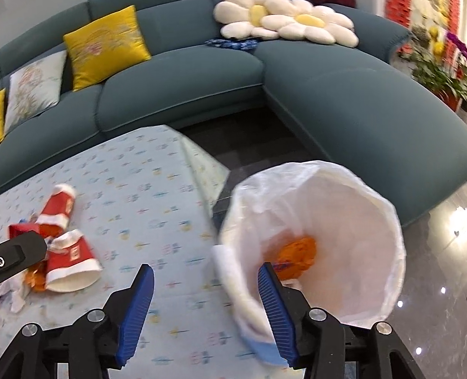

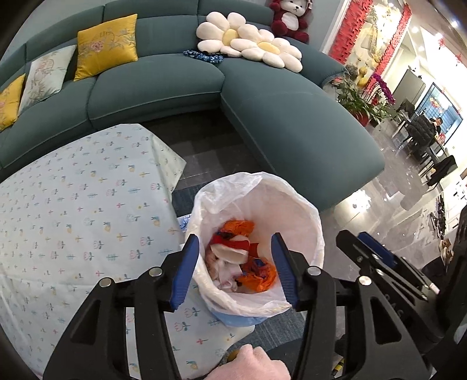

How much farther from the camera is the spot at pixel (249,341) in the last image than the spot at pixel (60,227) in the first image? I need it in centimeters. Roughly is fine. 20 cm
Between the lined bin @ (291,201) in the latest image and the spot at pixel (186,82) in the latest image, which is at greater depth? the spot at pixel (186,82) in the latest image
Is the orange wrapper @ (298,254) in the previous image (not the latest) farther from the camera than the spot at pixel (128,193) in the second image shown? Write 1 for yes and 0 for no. 1
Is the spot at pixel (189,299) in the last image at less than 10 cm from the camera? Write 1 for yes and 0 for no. 0
